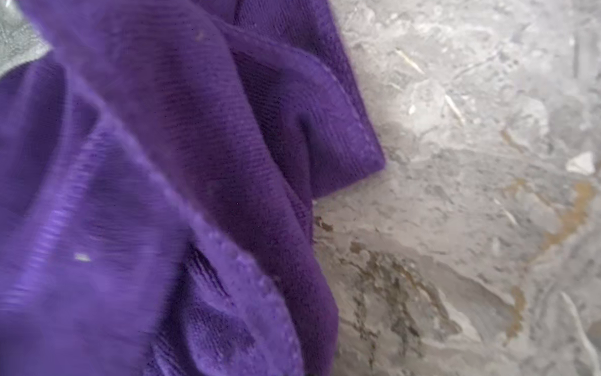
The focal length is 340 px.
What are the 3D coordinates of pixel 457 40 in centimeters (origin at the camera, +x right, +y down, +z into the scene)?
(4.9, -4.3, 10.9)

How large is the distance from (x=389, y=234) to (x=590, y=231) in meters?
0.054

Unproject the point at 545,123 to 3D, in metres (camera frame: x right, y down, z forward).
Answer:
(0.070, -0.017, 0.099)

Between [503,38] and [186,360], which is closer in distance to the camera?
[503,38]

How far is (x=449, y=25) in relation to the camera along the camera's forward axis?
11.0 cm

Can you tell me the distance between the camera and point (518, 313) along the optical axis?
0.099 metres

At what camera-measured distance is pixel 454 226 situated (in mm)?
107

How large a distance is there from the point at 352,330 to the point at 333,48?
9.2cm

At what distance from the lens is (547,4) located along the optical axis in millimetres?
100

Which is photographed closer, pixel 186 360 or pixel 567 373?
pixel 567 373

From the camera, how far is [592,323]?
93 mm

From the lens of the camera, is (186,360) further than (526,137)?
Yes

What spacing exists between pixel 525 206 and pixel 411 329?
49mm

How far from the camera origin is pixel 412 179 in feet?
0.368

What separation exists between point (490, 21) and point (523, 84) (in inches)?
0.81

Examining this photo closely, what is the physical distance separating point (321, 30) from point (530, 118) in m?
0.071

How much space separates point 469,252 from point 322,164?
53 mm

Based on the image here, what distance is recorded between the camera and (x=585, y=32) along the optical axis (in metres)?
0.097

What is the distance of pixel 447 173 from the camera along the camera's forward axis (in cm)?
10.8

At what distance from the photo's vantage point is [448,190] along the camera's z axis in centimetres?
10.8

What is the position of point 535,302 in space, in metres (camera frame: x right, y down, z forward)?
(0.067, 0.031, 0.098)
